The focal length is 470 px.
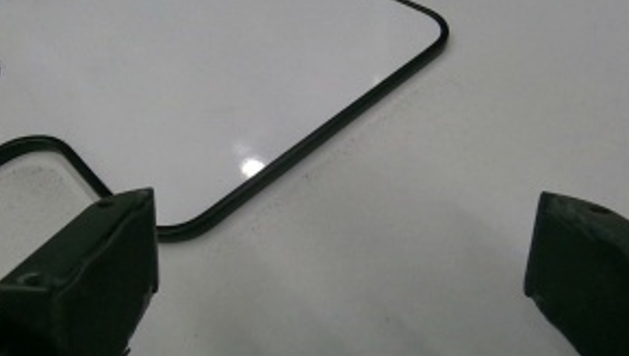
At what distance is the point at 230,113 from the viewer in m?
0.182

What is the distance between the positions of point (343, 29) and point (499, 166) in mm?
94

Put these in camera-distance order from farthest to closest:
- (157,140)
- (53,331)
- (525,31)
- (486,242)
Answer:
(525,31)
(157,140)
(486,242)
(53,331)

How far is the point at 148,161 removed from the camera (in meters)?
0.168

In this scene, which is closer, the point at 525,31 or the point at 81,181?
the point at 81,181

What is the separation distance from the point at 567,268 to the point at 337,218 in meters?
0.078

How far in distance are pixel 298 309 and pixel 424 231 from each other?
4.7 cm

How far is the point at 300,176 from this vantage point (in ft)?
0.544

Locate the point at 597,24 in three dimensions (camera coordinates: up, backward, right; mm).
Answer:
(69, -216, 127)

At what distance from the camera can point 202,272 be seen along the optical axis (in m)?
0.143

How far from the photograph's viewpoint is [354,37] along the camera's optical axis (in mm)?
210

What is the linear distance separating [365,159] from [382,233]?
31mm

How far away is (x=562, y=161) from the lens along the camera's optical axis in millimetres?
167

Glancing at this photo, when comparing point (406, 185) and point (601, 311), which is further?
point (406, 185)

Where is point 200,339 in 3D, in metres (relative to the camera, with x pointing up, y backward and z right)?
(-0.045, -0.130, -0.032)

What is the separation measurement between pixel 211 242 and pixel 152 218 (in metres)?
0.061

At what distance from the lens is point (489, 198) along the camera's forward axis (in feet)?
0.518

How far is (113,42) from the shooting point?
0.216 m

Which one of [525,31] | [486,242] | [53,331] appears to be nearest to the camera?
[53,331]

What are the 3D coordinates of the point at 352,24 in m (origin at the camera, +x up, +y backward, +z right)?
(0.070, -0.216, 0.017)

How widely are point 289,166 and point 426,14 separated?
4.18 inches

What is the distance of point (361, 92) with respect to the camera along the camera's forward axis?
18.7 cm

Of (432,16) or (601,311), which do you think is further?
(432,16)
